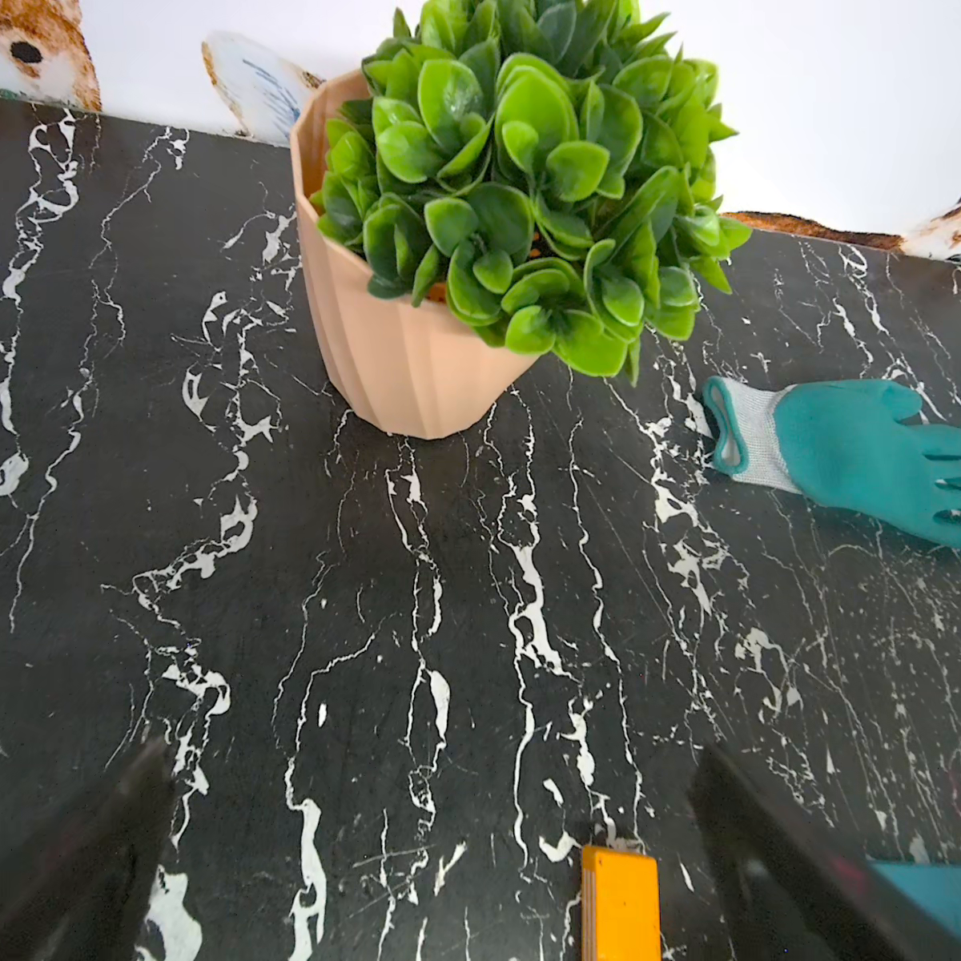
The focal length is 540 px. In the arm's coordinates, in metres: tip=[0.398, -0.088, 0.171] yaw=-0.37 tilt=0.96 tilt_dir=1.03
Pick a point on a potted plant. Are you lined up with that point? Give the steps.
Potted plant: pixel (477, 250)
Going straight down, the gripper lands at: (357, 770)
Error right in the image ~ 0.015 m
Error up in the image ~ 0.136 m
Image right, in the arm's axes = (cos(yaw), sin(yaw)) = (cos(-0.37), sin(-0.37)) = (0.932, -0.362)
Image up, in the arm's axes = (-sin(yaw), cos(yaw)) = (0.362, 0.932)
Move = error right * image right + error up * image up = 0.015 * (0.932, -0.362) + 0.136 * (0.362, 0.932) = (0.063, 0.121) m
Goal = tip + move = (0.398, -0.088) + (0.063, 0.121) = (0.461, 0.033) m
Length of the move = sqrt(0.063**2 + 0.121**2) = 0.136 m
Lined up (within 0.02 m)? 0.136 >= 0.02, so no
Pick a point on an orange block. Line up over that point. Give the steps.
Orange block: pixel (619, 904)
Going straight down, the gripper lands at: (357, 770)
Error right in the image ~ 0.108 m
Error up in the image ~ -0.047 m
Image right, in the arm's axes = (cos(yaw), sin(yaw)) = (cos(-0.37), sin(-0.37)) = (0.932, -0.362)
Image up, in the arm's axes = (-sin(yaw), cos(yaw)) = (0.362, 0.932)
Move = error right * image right + error up * image up = 0.108 * (0.932, -0.362) + (-0.047) * (0.362, 0.932) = (0.084, -0.083) m
Goal = tip + move = (0.398, -0.088) + (0.084, -0.083) = (0.482, -0.171) m
Length of the move = sqrt(0.084**2 + (-0.083)**2) = 0.118 m
Lined up already (within 0.02 m)? 0.118 >= 0.02, so no
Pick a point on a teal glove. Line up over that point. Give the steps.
Teal glove: pixel (870, 459)
Going straight down, the gripper lands at: (357, 770)
Error right in the image ~ 0.304 m
Error up in the image ~ 0.157 m
Image right, in the arm's axes = (cos(yaw), sin(yaw)) = (cos(-0.37), sin(-0.37)) = (0.932, -0.362)
Image up, in the arm's axes = (-sin(yaw), cos(yaw)) = (0.362, 0.932)
Move = error right * image right + error up * image up = 0.304 * (0.932, -0.362) + 0.157 * (0.362, 0.932) = (0.340, 0.036) m
Goal = tip + move = (0.398, -0.088) + (0.340, 0.036) = (0.738, -0.052) m
Length of the move = sqrt(0.340**2 + 0.036**2) = 0.342 m
Lined up already (within 0.02 m)? 0.342 >= 0.02, so no
